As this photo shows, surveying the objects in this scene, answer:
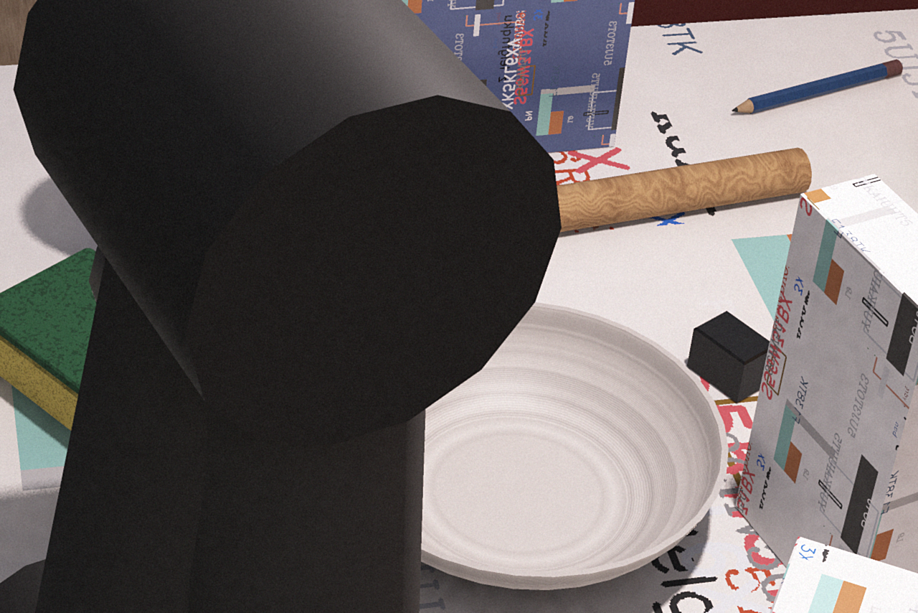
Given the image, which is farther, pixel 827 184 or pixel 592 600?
pixel 827 184

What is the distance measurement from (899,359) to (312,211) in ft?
1.488

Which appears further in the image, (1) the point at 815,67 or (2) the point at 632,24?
(2) the point at 632,24

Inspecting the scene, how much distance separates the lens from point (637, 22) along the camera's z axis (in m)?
2.588

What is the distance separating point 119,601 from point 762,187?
0.669 meters

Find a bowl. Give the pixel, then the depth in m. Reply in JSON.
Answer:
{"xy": [568, 456], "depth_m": 1.040}

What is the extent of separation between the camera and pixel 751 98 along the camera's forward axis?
4.209 ft

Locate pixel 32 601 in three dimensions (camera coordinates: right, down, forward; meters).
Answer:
(-0.138, 0.095, 0.709)

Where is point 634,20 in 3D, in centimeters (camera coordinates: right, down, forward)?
(20.7, -33.7, 258.5)

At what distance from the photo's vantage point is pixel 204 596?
593 millimetres

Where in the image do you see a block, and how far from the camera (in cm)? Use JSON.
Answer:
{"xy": [729, 355], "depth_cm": 107.4}

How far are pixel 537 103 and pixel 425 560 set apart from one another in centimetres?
35.9

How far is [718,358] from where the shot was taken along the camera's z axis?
108.2 cm

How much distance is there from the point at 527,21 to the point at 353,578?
0.638 m

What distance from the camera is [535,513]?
3.310 ft

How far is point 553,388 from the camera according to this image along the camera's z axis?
106.3cm

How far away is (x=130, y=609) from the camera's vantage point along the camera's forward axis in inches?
23.83

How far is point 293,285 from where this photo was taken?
0.488 metres

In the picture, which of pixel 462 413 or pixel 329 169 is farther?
pixel 462 413
